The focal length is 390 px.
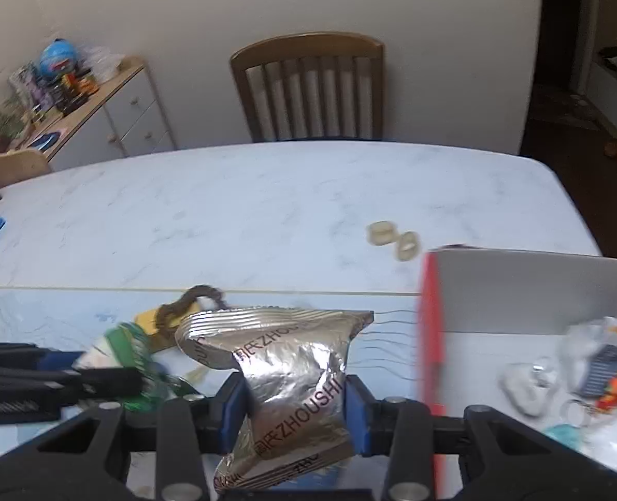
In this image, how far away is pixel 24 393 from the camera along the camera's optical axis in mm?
133

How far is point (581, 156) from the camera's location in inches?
71.99

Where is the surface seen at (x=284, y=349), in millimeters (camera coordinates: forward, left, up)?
(138, 9, -36)

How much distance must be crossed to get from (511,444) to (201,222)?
47.9 cm

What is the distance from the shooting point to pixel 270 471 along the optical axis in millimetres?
128

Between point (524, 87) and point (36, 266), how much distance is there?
4.670 feet

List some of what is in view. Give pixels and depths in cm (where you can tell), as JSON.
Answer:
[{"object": "pouch", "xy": [119, 349]}, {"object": "red box", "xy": [564, 297], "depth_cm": 28.6}, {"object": "wooden chair", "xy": [308, 90], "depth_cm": 116.1}, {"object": "silver foil snack packet", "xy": [290, 380], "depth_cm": 13.0}]

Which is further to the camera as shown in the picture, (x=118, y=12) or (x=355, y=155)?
(x=118, y=12)

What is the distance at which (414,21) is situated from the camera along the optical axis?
3.256 feet

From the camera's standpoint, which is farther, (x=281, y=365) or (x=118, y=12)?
(x=118, y=12)

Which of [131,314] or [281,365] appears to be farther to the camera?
[131,314]

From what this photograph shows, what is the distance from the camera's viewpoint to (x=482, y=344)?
0.330 m

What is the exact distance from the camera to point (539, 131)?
2.007 m

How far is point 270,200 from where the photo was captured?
0.515 metres

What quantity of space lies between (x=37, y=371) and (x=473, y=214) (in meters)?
0.473

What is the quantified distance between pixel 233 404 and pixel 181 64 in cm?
130.4

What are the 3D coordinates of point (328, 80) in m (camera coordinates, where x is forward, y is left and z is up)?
(1.132, -0.065, 0.535)

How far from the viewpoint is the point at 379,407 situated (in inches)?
3.83
